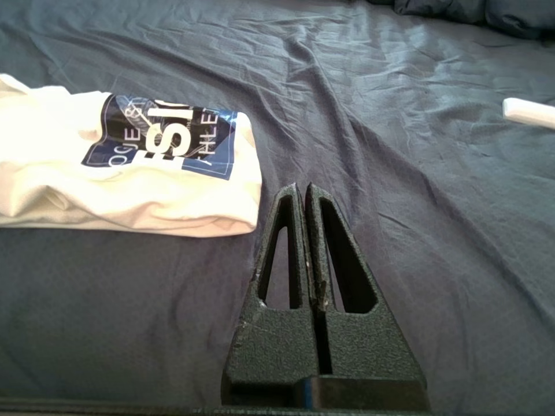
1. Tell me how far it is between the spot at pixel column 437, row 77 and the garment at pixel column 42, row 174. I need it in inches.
25 in
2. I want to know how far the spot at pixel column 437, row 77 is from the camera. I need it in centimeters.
66 cm
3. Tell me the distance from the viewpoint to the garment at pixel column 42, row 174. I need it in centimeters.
31 cm
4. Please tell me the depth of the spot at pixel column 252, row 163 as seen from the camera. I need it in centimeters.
37 cm
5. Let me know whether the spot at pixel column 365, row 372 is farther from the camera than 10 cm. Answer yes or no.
no
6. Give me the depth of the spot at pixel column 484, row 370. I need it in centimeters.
29 cm
